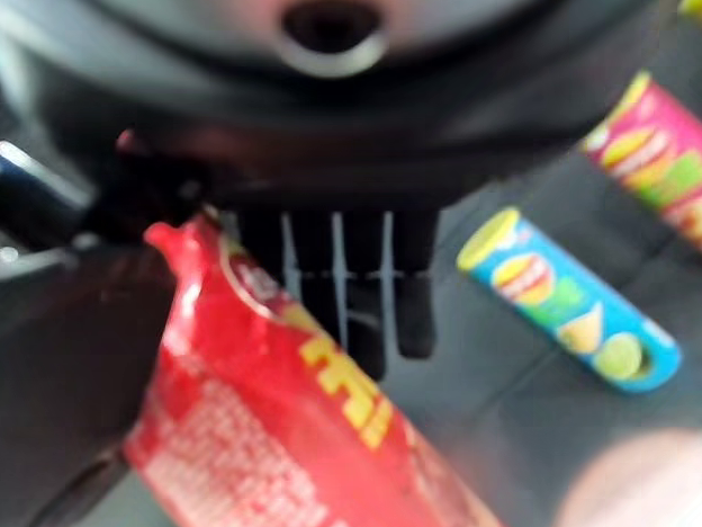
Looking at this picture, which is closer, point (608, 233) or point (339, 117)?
point (339, 117)

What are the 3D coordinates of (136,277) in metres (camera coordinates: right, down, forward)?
(-0.039, 0.003, 0.062)

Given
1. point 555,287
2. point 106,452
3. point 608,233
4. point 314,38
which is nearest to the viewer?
point 314,38

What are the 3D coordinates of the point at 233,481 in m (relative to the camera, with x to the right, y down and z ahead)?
(-0.027, 0.050, 0.077)

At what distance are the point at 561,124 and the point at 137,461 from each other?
0.110 meters

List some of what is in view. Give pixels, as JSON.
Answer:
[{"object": "blue can", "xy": [567, 304]}, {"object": "red can", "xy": [275, 432]}, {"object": "pink can", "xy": [658, 159]}]

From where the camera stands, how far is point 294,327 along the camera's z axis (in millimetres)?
89

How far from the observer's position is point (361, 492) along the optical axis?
0.076 m

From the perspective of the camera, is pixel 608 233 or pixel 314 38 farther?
pixel 608 233

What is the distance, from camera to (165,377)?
0.079 m

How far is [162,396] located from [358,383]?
0.047 meters

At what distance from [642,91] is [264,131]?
338 mm

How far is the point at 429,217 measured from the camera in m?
0.104

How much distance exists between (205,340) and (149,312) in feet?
0.059

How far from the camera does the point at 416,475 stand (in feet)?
0.266

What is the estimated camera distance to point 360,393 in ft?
0.285

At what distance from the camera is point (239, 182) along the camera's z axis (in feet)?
0.214

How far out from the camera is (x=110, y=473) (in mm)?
75
